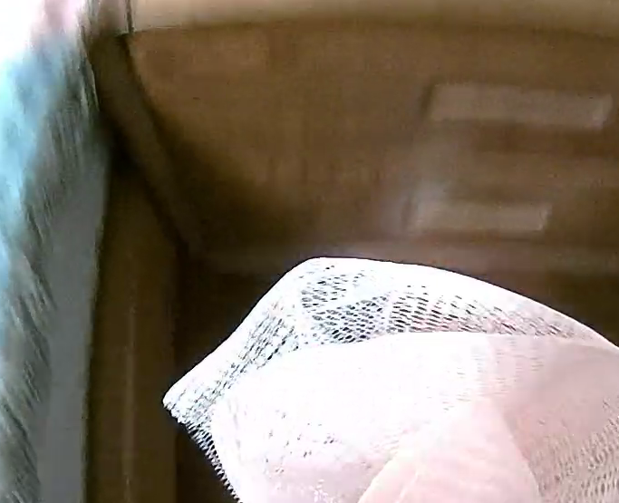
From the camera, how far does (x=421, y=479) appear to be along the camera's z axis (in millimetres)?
109

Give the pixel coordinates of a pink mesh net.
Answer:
(462, 438)

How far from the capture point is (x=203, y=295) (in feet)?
2.012

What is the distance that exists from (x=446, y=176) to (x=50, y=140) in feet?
0.904

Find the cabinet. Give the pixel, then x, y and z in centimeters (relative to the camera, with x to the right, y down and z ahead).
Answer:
(498, 111), at (11.2, -8.7, 39.2)

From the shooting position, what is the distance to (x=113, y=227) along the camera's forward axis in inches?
17.84

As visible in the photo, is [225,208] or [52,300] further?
[225,208]

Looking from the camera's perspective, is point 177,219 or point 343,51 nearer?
point 343,51

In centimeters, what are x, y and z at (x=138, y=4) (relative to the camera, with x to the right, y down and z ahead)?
(-9.0, -12.6, 31.9)

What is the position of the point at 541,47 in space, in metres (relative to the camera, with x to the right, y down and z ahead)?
(0.117, -0.111, 0.330)

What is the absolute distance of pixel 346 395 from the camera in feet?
0.405

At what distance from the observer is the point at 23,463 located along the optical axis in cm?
26.1

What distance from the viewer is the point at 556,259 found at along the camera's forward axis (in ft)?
1.987

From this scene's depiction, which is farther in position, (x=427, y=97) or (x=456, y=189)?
(x=456, y=189)

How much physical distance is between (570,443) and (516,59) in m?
0.276

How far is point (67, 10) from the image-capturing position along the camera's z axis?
31.2cm

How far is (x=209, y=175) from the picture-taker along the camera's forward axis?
0.473 m

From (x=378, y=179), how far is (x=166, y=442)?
0.836ft

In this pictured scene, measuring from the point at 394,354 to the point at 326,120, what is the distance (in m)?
0.303
